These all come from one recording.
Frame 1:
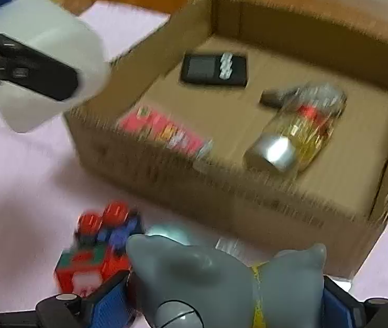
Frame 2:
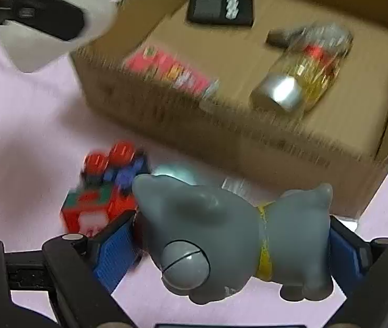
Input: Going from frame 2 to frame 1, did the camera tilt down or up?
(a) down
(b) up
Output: b
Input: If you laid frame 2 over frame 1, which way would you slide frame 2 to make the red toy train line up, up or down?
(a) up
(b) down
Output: b
